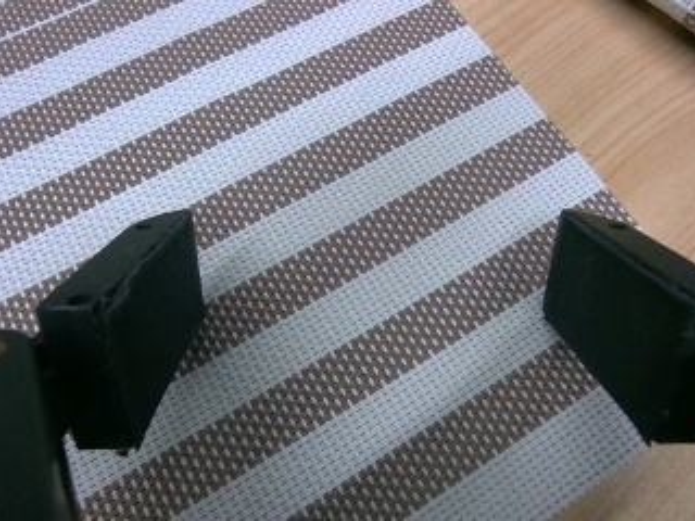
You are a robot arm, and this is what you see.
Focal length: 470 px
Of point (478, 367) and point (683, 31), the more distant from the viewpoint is point (683, 31).
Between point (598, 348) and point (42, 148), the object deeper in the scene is point (42, 148).
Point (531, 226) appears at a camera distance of 112 millimeters.
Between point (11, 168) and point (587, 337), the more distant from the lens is point (11, 168).
